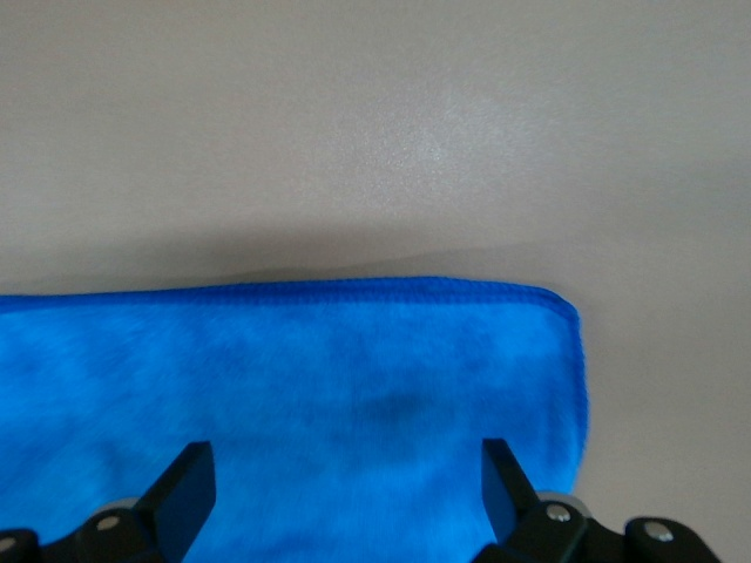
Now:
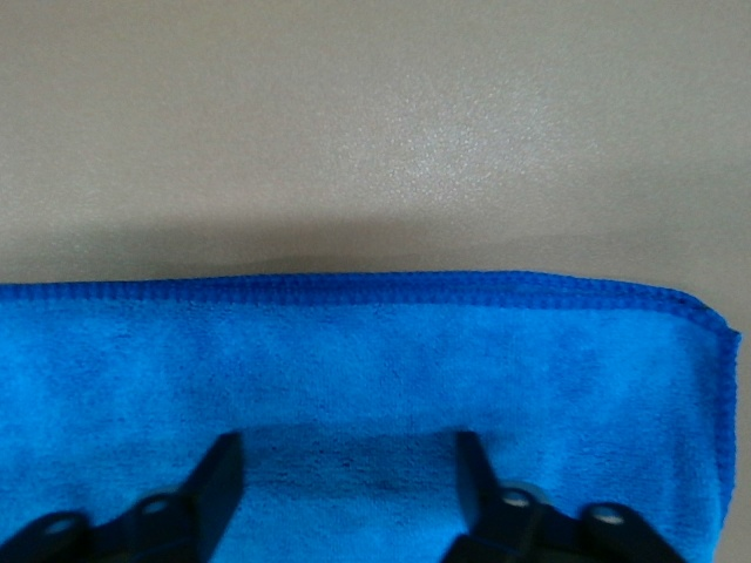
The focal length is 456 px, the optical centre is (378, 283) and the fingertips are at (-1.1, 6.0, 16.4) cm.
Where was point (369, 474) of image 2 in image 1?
[325, 431]
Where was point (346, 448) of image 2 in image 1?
[307, 411]
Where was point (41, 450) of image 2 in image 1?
[81, 418]
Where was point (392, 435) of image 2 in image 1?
[341, 401]
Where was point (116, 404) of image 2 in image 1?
[136, 382]
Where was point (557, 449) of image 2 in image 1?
[465, 409]
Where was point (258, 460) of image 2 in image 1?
[241, 422]
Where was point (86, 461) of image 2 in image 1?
[113, 426]
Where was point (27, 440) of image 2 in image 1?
[71, 410]
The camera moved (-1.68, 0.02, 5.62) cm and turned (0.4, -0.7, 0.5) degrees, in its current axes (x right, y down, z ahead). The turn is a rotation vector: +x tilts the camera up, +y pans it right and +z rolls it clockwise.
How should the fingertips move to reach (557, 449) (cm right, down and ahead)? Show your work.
Same point in image 1: (465, 409)
Lens distortion: small
With the camera's turn undone = (465, 409) rotated by (-0.4, 0.7, -0.5) degrees = (472, 412)
Parallax in x = 472 − 557 = -85 px
Pixels from centre = 472 − 378 = 94 px
Depth = (focal length × move right − pixels from centre × move ahead) / parallax = (456 × (-1.68) − 94 × 5.62) / (-85) = (-766.08 − 528.28) / (-85) = -1294.36 / (-85) = 15.2 cm
Right of the camera = (x − centre x) × depth / focal length = (557 − 378) × 15.2 / 456 = 6.0 cm
Down from the camera = (y − centre y) × depth / focal length = (449 − 283) × 15.2 / 456 = 5.5 cm
Offset = (right, down, depth) − fingertips = (6.0, 5.5, 15.2) − (-1.1, 6.0, 16.4) = (7.1, -0.5, -1.2) cm
If I closed now, would that point be between the fingertips? no
